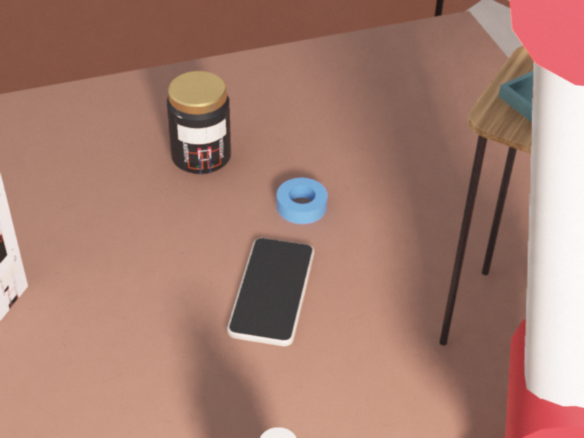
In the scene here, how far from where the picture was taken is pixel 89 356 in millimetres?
1046

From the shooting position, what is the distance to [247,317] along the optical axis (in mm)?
1077

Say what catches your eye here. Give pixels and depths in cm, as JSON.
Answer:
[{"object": "jar", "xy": [199, 123], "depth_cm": 118.8}, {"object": "phone", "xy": [271, 292], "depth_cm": 110.3}]

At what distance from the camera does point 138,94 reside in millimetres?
1365

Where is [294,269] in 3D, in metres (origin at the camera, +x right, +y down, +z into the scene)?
(0.003, 0.057, 1.128)

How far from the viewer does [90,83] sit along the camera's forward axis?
54.36 inches

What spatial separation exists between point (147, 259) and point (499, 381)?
41.1 centimetres

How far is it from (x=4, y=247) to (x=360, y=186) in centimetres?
43.5

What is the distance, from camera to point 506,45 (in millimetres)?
1809

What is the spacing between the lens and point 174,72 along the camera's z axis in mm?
1402

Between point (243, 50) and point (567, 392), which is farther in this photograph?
point (243, 50)

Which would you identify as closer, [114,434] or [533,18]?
[533,18]

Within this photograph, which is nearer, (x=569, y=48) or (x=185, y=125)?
(x=569, y=48)

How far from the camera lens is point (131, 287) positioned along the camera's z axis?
1115 mm

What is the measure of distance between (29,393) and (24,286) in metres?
0.14

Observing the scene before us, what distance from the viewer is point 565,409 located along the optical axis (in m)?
0.73

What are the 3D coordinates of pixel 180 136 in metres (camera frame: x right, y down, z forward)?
(-0.133, -0.099, 1.209)

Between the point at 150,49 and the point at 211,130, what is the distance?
4.507 ft
